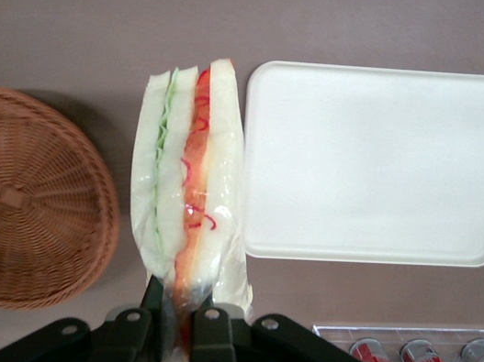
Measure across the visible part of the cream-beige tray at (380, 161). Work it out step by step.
True size ≈ 27.1 cm
Opposite edges: (376, 262), (385, 69)
Size in pixels = √((385 - 376)² + (262 - 69)²) = 193 px
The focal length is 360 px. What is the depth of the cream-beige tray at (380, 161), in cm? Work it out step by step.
Depth = focal length × true size / size in pixels = 360 × 27.1 / 193 = 50.5 cm
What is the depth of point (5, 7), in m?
0.414
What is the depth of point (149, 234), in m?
0.141
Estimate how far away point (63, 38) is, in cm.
42.5
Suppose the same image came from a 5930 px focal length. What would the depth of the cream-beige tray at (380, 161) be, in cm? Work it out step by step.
Depth = focal length × true size / size in pixels = 5930 × 27.1 / 193 = 832.7 cm
